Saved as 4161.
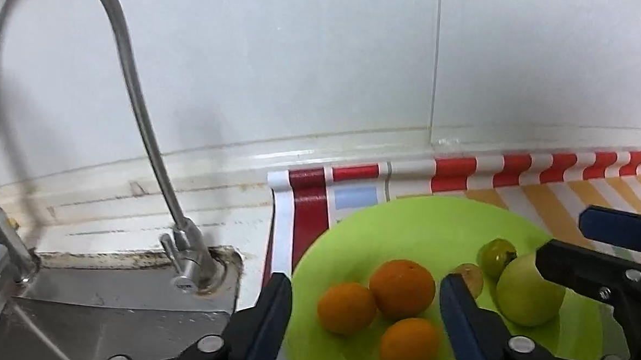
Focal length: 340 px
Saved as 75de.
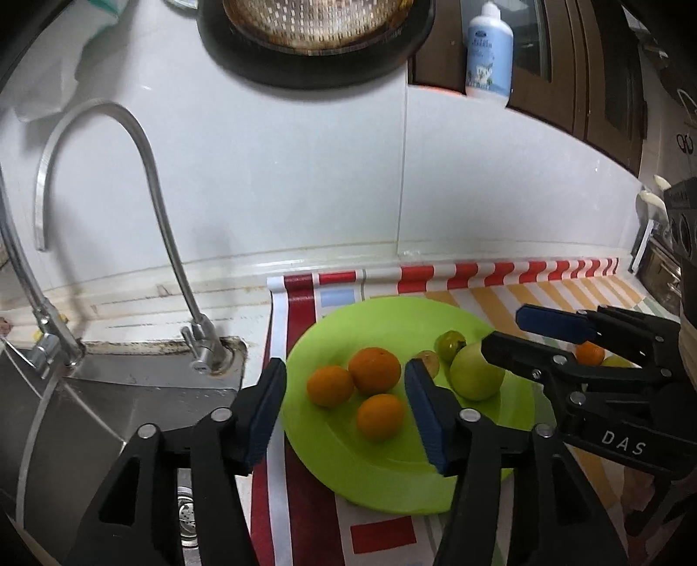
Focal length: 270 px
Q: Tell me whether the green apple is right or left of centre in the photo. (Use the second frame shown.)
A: right
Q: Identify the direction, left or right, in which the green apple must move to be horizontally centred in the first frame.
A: left
